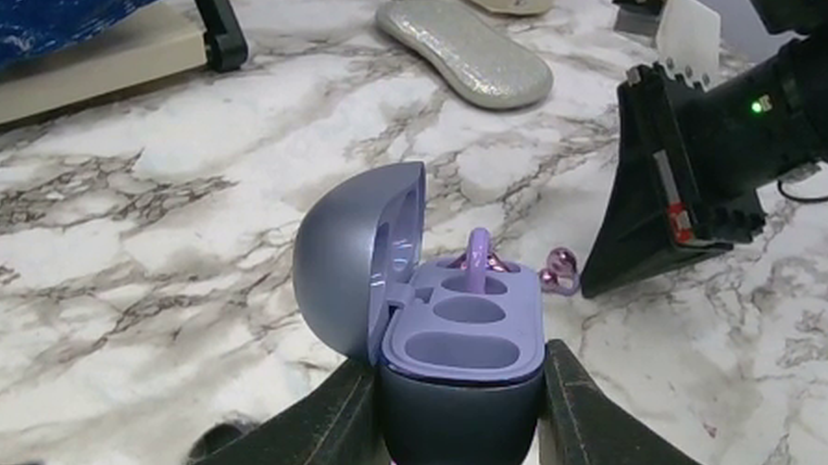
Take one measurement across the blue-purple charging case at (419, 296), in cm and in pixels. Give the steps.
Real size ≈ 5.7 cm
Opposite edges: (346, 180), (523, 460)
Size in the image = √((523 − 346)² + (460 − 180)²) = 331 px
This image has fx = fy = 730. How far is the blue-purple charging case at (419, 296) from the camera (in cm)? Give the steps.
Distance = focal length × real size ÷ size in the image = 730 × 5.7 ÷ 331 = 12.6 cm
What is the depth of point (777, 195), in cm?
57.3
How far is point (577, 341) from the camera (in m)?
0.407
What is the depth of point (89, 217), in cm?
37.5
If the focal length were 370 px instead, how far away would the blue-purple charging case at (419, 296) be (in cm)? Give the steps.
Distance = focal length × real size ÷ size in the image = 370 × 5.7 ÷ 331 = 6.4 cm
